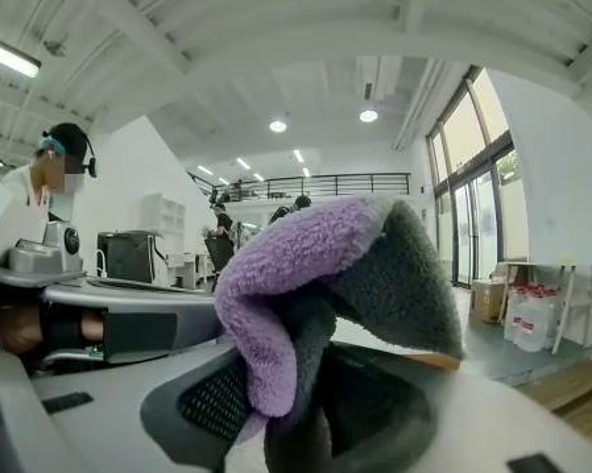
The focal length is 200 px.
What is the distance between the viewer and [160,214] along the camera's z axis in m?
3.249

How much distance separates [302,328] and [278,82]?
5457 mm

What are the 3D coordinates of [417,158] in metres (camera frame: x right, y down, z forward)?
(3.545, -2.288, 5.134)

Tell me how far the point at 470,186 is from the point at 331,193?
3.823 meters

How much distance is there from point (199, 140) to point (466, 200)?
23.024ft

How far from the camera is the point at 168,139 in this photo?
171.27 inches

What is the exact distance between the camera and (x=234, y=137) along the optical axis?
560.3 centimetres

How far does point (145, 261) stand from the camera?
2037mm

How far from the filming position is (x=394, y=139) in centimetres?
546.4

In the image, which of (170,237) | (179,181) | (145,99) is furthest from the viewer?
(179,181)

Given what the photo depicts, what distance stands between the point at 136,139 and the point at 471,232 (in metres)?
6.647

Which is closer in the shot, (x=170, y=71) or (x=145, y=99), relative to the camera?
(x=170, y=71)

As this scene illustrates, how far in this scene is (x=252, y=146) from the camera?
5903 millimetres

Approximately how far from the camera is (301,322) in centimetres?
8.1

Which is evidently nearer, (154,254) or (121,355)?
(121,355)

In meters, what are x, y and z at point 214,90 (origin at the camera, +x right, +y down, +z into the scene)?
(-2.023, -3.700, 4.149)

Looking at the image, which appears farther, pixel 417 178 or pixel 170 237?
pixel 417 178

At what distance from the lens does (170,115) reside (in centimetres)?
432.7

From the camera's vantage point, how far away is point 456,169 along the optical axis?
364.9 cm

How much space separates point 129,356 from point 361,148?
6916mm

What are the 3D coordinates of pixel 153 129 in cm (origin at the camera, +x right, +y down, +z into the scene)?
(-285.3, -218.5, 322.3)

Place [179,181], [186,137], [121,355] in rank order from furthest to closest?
[186,137] > [179,181] > [121,355]

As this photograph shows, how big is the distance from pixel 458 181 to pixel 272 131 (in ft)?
16.763
